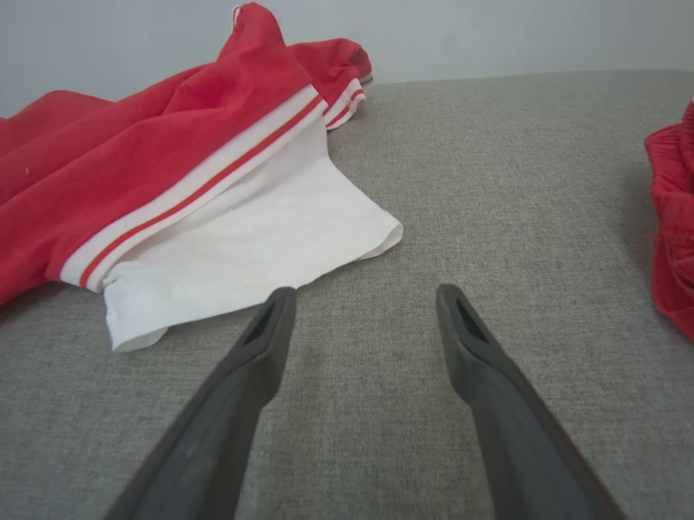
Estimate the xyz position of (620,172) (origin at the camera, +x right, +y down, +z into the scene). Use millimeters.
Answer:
(153, -49, 184)

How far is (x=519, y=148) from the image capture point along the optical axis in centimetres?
21.0

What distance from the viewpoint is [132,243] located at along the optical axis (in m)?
0.164

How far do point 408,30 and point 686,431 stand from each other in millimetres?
494

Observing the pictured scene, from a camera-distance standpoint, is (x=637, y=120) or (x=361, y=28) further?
(x=361, y=28)

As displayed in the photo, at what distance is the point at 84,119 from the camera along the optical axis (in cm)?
20.8

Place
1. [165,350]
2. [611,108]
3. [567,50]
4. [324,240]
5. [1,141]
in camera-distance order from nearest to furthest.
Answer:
[165,350], [324,240], [1,141], [611,108], [567,50]

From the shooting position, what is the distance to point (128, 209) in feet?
0.578

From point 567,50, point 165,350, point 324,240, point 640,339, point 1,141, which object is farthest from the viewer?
point 567,50

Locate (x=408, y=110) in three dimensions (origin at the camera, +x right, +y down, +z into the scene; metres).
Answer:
(0.048, -0.115, 0.269)

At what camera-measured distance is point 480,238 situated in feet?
0.528

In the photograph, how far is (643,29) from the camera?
16.05 inches

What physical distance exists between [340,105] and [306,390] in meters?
0.202

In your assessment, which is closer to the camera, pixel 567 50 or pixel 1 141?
pixel 1 141

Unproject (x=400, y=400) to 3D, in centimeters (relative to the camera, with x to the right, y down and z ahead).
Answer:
(1.8, 4.8, 12.0)

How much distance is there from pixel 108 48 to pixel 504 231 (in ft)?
1.937

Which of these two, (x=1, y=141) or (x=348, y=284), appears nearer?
(x=348, y=284)

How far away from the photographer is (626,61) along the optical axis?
43.7 cm

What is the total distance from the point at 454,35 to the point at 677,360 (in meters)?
0.465

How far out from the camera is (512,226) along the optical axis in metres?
0.164

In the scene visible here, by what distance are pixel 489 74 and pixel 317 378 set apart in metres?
0.497

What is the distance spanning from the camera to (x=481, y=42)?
0.446 metres

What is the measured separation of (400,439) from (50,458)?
12.2 centimetres
